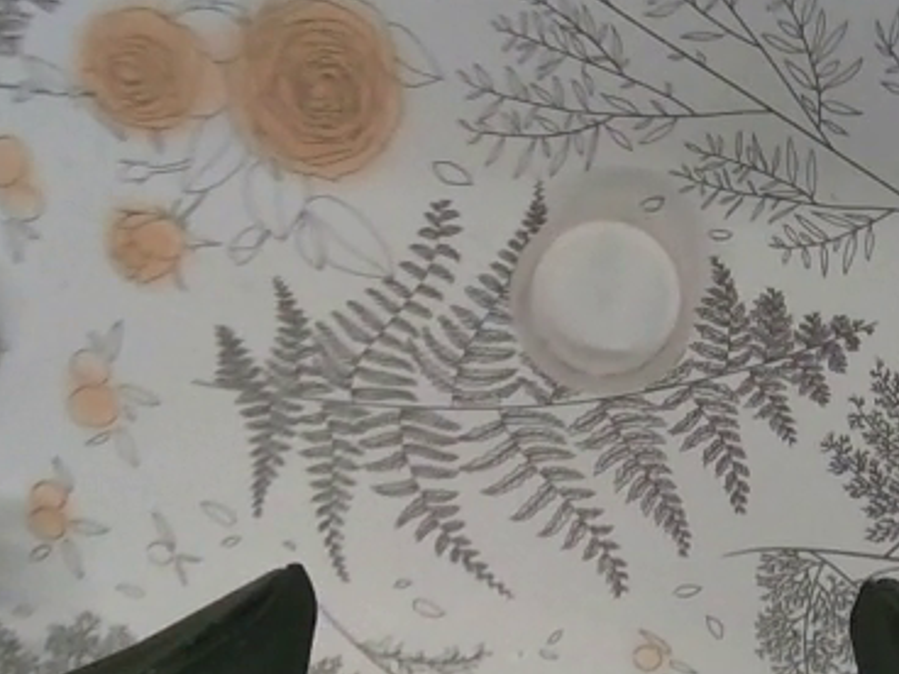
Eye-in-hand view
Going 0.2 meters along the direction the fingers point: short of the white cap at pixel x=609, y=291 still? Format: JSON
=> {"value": false}
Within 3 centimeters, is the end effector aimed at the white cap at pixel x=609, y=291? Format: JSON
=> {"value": true}
